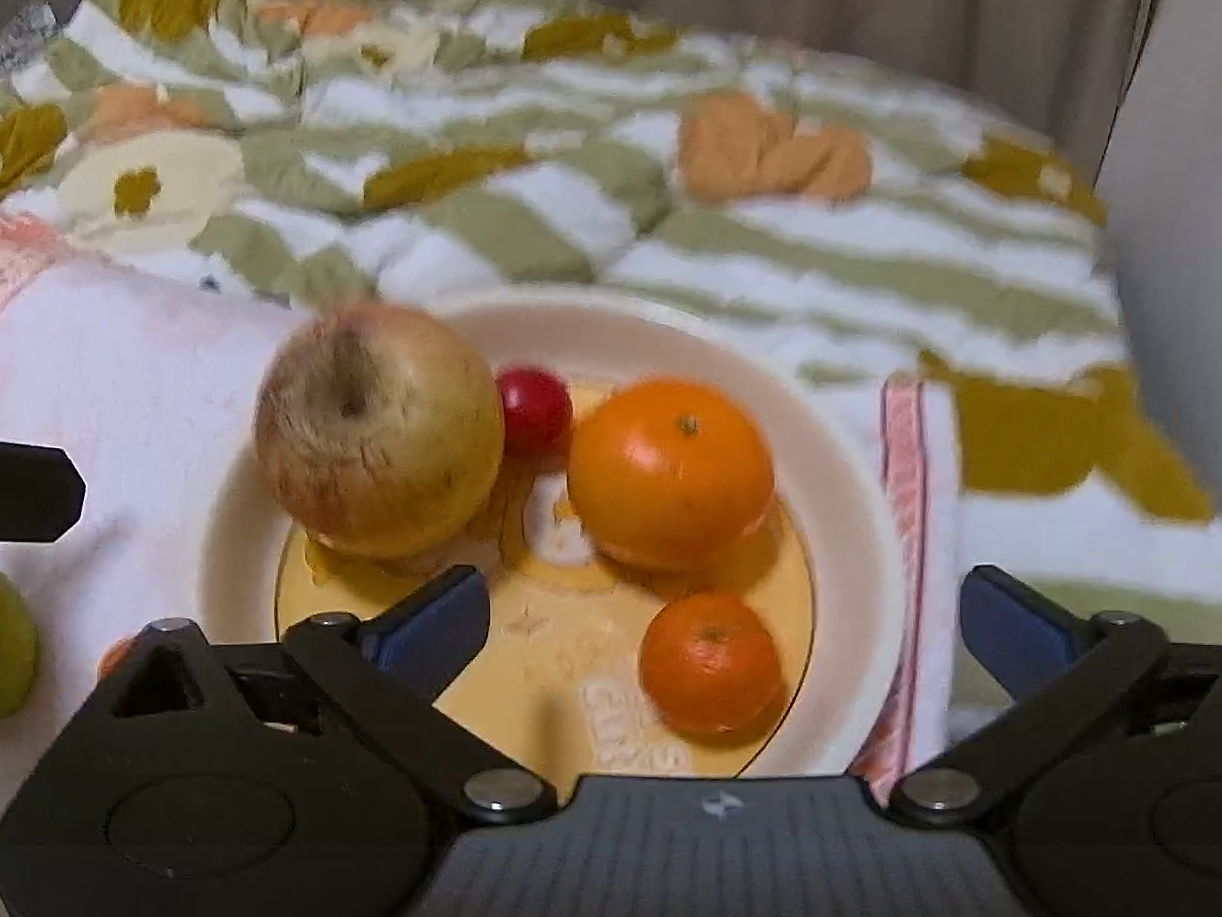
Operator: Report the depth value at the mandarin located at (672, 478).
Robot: 19.5 cm
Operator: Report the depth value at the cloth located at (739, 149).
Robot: 75.4 cm
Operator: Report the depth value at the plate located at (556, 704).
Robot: 18.5 cm
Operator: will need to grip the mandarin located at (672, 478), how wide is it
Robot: 5.6 cm
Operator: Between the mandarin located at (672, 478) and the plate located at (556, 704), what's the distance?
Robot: 6.9 cm
